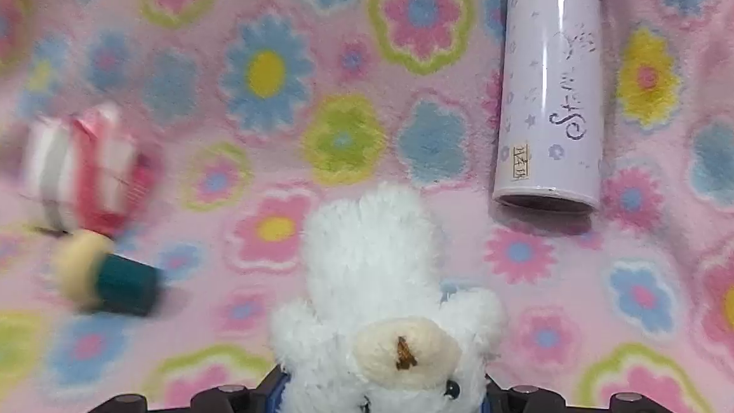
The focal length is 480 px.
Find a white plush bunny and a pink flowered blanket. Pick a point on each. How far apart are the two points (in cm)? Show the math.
White plush bunny: pixel (380, 411), depth ~ 9.6 cm
Pink flowered blanket: pixel (295, 7), depth ~ 26.8 cm
Gap across the image ~ 19.6 cm
Depth gap = 26.8 - 9.6 = 17.2 cm
Straight-line distance = sqrt(gap across the image**2 + depth gap**2) = sqrt(19.6**2 + 17.2**2) = 26.1 cm
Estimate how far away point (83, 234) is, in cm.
20.6
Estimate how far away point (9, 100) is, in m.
0.283
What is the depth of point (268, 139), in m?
0.292
